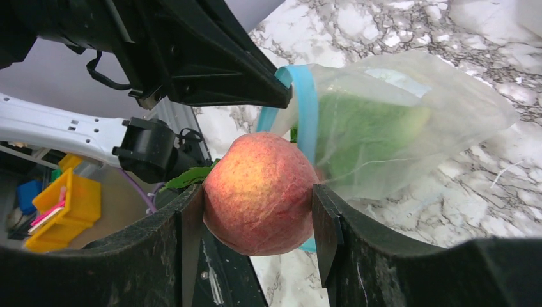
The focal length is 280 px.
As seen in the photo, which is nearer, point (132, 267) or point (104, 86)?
point (132, 267)

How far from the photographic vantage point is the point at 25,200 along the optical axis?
7.550 ft

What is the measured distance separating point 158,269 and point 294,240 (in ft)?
0.259

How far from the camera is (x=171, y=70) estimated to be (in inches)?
7.10

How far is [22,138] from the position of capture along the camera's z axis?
374 mm

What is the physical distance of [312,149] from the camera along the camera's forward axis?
187 mm

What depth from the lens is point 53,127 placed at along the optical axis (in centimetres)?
37.6

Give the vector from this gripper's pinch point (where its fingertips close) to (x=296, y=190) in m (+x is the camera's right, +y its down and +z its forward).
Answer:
(0.019, -0.001, -0.011)

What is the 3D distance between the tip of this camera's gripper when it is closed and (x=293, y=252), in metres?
0.243

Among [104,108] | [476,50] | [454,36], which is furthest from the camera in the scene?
[104,108]

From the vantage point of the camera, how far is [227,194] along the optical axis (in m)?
0.133

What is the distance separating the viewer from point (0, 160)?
2290mm

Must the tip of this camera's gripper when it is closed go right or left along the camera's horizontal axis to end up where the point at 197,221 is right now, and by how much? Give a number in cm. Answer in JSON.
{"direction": "left", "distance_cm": 2.6}

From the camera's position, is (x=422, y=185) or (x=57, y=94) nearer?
(x=422, y=185)

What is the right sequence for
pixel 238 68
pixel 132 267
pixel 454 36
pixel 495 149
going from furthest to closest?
pixel 454 36 → pixel 495 149 → pixel 238 68 → pixel 132 267

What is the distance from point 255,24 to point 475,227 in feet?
1.939

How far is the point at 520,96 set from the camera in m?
0.304

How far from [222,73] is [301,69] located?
0.168 ft

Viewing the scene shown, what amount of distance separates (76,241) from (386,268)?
2.541 feet

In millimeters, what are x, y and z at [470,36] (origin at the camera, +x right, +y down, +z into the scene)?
(261, -158, 362)

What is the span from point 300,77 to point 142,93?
106 millimetres

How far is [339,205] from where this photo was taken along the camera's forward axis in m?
0.109

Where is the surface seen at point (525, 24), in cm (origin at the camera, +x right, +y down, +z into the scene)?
(30.2, -15.6, 32.8)

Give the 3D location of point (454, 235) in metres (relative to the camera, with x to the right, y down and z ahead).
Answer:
(0.188, 0.083, 0.283)

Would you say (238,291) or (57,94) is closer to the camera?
(238,291)

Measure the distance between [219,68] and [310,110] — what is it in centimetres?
6.5

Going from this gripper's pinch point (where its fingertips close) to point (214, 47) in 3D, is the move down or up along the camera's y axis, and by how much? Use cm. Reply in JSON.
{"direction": "up", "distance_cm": 8.3}
